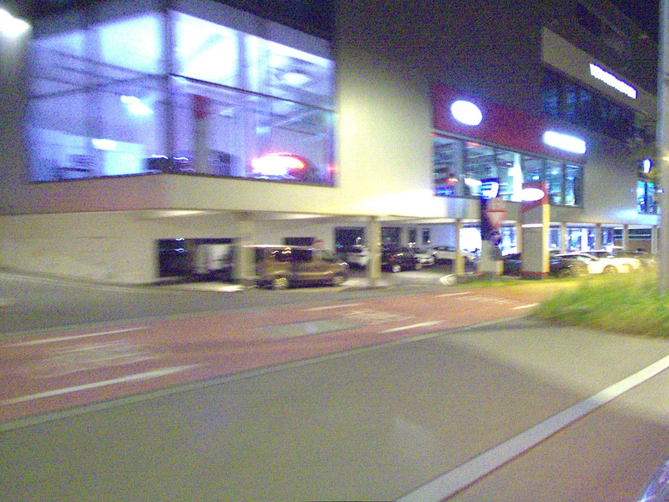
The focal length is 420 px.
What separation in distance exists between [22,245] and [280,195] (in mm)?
12807

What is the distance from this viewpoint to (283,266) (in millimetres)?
18564

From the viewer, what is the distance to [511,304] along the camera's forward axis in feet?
31.4

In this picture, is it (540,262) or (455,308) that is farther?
(540,262)

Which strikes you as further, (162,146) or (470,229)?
(470,229)

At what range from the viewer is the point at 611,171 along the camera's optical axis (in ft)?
104

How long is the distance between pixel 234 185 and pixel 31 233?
1174 centimetres

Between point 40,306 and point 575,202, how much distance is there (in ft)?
100

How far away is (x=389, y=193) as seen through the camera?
17.8m

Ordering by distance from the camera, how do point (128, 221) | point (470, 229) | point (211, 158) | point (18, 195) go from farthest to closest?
point (470, 229) > point (128, 221) > point (18, 195) > point (211, 158)

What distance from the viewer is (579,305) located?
8089 millimetres

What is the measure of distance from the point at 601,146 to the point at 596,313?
28803 millimetres

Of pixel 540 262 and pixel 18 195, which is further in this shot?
pixel 540 262

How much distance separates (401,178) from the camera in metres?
18.2

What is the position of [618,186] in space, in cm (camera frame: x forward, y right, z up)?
(3256, 2291, 500)

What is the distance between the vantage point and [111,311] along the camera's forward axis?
7.88 metres

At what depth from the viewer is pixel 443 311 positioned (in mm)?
8388

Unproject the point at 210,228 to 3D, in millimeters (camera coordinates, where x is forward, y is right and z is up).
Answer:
(24709, -7245, 1285)

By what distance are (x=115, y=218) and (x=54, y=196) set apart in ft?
23.6

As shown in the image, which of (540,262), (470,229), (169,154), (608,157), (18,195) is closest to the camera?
(169,154)

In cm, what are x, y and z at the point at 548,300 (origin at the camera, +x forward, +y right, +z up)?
(833, 438, -97)

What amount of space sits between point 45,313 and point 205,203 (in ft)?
20.0

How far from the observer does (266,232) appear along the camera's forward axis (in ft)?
89.3
